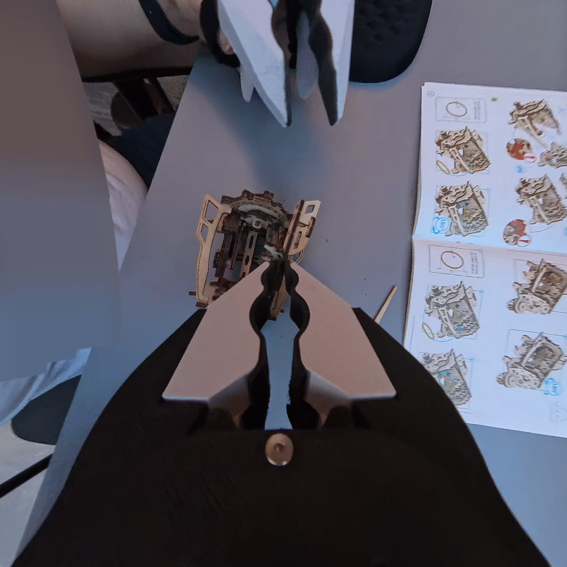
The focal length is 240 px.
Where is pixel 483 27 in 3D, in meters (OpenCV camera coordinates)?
(0.195, -0.249, 0.231)

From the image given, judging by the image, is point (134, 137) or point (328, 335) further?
point (134, 137)

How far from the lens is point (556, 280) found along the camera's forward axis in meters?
0.198

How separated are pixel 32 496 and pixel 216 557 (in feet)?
5.002

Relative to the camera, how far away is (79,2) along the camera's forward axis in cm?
23.7

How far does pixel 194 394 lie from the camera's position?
65mm

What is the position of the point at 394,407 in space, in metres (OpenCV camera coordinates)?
(0.029, 0.032, 0.062)

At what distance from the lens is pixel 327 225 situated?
0.221 m

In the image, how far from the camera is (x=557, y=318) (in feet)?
0.645

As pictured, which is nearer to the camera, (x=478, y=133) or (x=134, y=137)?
(x=478, y=133)

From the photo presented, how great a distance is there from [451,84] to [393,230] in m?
0.154

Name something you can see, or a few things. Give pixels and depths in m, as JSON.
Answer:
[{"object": "wooden model", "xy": [245, 242], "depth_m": 0.176}]

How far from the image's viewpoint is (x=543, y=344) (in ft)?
0.649

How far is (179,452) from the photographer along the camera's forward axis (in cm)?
5.0

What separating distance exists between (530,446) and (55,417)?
53.5 cm

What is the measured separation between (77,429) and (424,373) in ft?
0.937

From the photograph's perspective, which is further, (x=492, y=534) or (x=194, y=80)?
(x=194, y=80)

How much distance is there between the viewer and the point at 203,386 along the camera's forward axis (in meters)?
0.067
